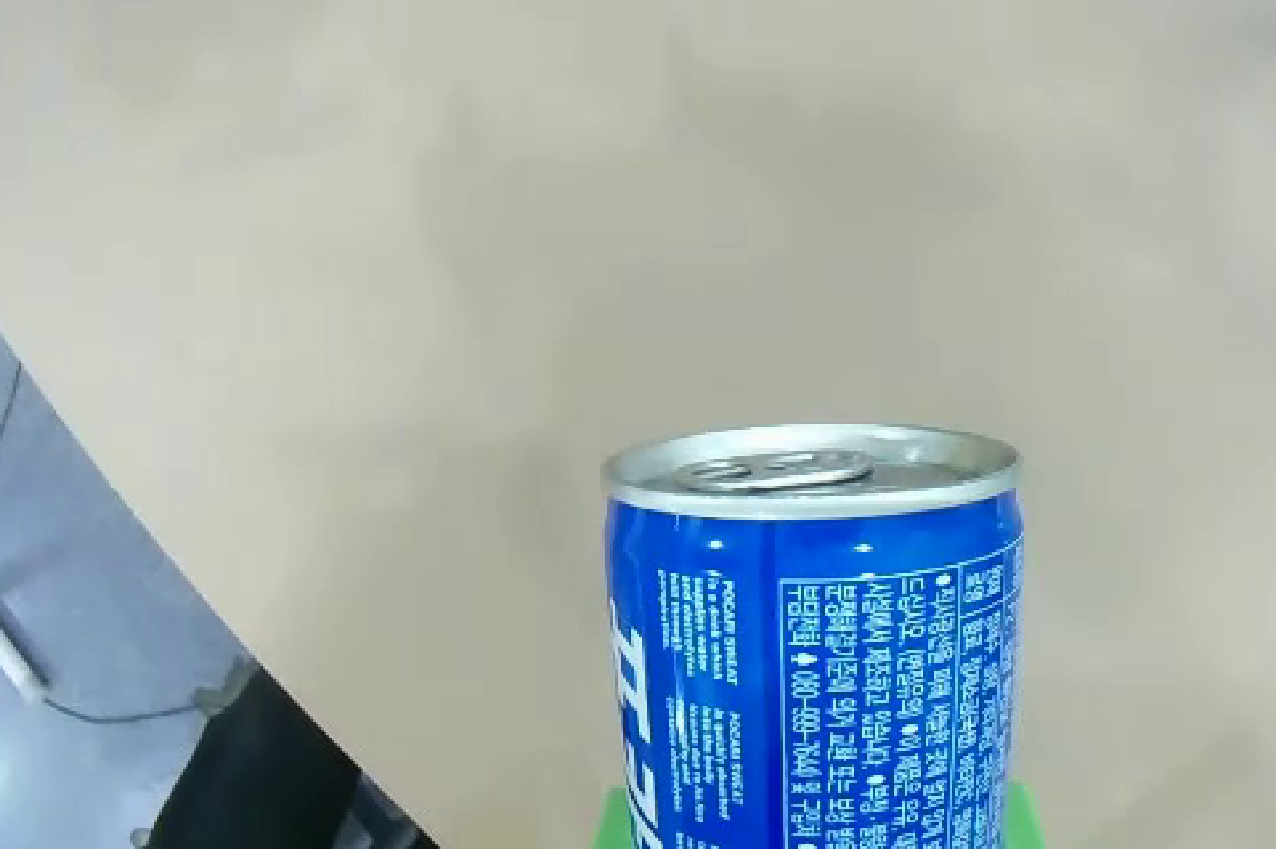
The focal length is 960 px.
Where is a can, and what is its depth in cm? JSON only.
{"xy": [815, 577], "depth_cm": 9.7}
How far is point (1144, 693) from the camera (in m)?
0.421
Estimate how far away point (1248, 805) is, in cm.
43.4
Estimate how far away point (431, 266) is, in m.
0.386
